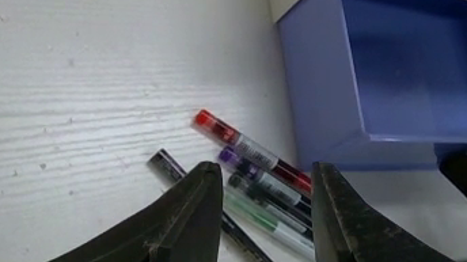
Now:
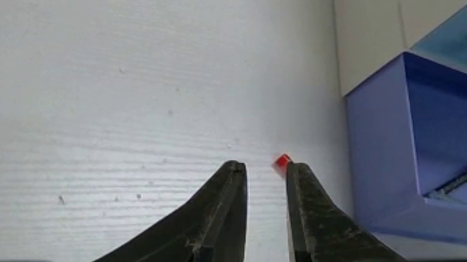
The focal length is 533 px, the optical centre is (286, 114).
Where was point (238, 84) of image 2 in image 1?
[151, 21]
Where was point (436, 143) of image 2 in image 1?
[382, 62]
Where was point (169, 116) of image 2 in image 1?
[69, 67]
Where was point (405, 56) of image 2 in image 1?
out of view
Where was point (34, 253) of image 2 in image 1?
out of view
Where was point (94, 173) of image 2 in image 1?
out of view
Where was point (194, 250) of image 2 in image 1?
on the gripper
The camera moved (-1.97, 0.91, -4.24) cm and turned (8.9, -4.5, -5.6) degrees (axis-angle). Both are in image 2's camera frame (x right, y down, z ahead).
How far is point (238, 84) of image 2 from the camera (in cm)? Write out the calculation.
In image 1: (151, 21)
Lens distortion: small
With the camera's turn undone = (151, 21) rotated by (-8.9, 4.5, 5.6) degrees = (202, 95)
Disparity in x = 202 - 238 = -36 px
Pixels from centre = 202 - 286 = -84 px
Depth = (focal length * move right - pixels from centre * move ahead) / disparity = (533 * (-1.97) - (-84) * (-4.24)) / (-36) = (-1050.01 - 356.16) / (-36) = -1406.17 / (-36) = 39.1 cm
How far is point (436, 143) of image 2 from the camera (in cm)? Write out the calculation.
In image 1: (382, 62)
Lens distortion: small
With the camera's turn undone = (382, 62) rotated by (-8.9, 4.5, 5.6) degrees = (426, 157)
Disparity in y = 157 - 143 = 14 px
Pixels from centre = 157 - 114 = 43 px
Depth = (focal length * move down - pixels from centre * move ahead) / disparity = (533 * 0.91 - 43 * (-4.24)) / 14 = (485.03 - (-182.32)) / 14 = 667.35 / 14 = 47.7 cm
